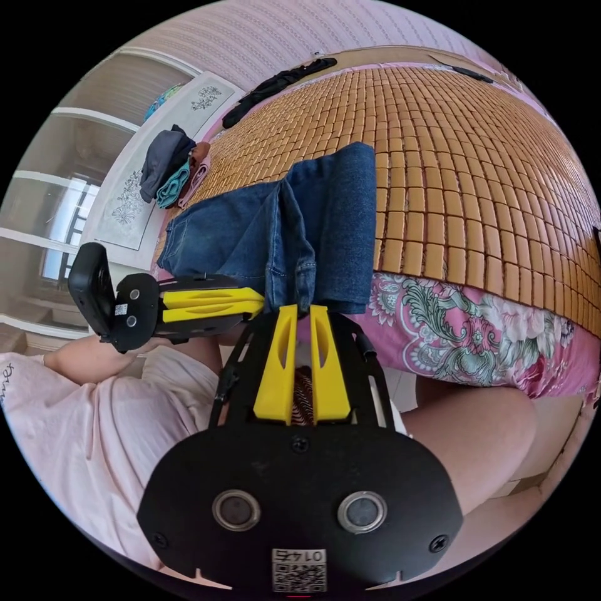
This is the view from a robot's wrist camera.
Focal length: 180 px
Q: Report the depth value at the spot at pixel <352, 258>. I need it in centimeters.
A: 17.7 centimeters
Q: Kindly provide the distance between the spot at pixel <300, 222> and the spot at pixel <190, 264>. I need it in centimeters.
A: 38.2 centimeters
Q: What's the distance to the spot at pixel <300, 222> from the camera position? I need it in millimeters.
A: 200 millimeters
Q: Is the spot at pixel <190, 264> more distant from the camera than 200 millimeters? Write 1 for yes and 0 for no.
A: 1
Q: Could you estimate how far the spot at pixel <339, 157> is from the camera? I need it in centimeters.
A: 19.7 centimeters
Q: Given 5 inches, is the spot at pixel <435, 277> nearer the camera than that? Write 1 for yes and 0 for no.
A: 0
